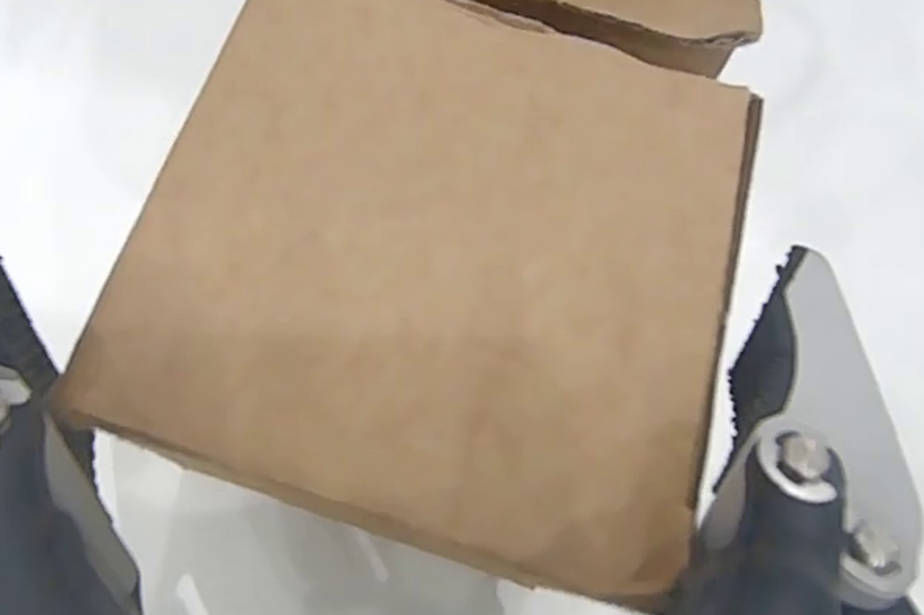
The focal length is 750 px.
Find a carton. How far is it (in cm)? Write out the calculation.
Pixel: (429, 253)
Opposite edges: (182, 130), (724, 315)
Size in pixels = √((724 - 182)² + (315 - 130)²) = 573 px
Real size ≈ 8.5 cm
Depth = focal length × real size / size in pixels = 750 × 8.5 / 573 = 11.1 cm
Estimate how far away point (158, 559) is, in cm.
15.8
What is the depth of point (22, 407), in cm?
7.8
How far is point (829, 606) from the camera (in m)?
0.068
